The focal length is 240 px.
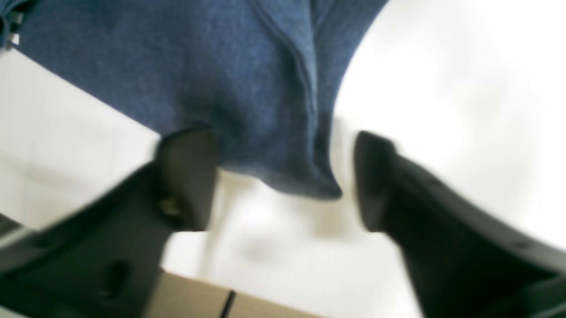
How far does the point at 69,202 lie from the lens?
0.180m

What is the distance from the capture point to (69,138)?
167mm

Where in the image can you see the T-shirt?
[265, 145]

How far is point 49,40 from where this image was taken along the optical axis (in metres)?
0.145

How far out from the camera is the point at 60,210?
0.601 feet

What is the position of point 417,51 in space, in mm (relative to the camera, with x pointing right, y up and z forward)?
(82, 66, 147)

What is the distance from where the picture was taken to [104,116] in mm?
161

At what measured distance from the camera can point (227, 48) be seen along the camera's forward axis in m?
0.118

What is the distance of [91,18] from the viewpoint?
0.139 metres

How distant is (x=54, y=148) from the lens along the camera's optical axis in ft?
0.558
